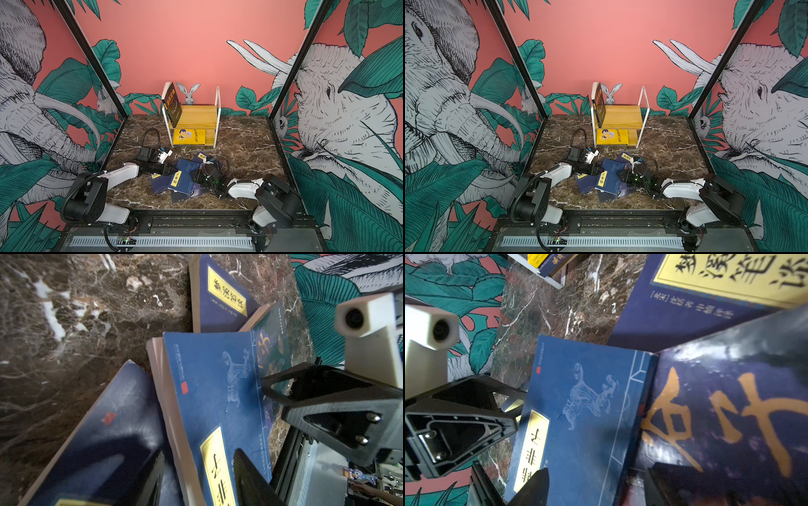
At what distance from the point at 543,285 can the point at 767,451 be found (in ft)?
1.256

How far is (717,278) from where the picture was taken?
0.105 metres

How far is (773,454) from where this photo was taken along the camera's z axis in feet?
0.216

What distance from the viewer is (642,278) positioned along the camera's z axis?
13.7 centimetres

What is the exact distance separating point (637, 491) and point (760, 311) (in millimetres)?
116

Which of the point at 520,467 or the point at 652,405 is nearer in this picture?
the point at 652,405

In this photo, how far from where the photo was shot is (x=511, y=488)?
0.566 ft

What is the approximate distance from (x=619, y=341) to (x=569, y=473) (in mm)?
115

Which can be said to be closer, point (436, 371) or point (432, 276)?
point (436, 371)

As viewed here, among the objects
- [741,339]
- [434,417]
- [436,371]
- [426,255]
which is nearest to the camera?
[741,339]

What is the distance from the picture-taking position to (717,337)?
0.078 metres

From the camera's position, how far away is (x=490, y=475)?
0.370 m

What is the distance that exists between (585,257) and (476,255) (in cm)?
56.5

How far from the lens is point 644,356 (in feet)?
0.307

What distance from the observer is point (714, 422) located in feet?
0.254

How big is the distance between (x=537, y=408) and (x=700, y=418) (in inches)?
5.63

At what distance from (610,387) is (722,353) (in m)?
0.061

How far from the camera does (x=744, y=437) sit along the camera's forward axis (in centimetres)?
7.1

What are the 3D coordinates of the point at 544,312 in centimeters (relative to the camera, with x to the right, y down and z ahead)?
(-12.0, -12.1, 30.1)

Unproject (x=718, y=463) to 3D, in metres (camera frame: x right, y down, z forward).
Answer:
(0.051, 0.036, 0.076)

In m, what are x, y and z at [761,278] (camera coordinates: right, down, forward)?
(0.082, -0.050, 0.093)

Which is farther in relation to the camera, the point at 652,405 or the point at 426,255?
the point at 426,255

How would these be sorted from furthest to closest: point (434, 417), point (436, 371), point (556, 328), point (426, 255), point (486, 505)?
1. point (426, 255)
2. point (486, 505)
3. point (556, 328)
4. point (436, 371)
5. point (434, 417)
